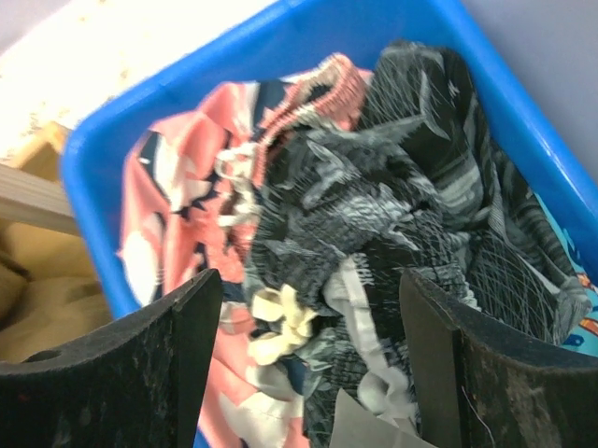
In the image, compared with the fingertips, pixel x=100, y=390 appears lower.
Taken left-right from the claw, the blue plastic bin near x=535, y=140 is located 135 mm to the right.
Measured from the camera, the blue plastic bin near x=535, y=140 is 250 mm away.
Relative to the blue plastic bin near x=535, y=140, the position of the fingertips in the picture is lower.
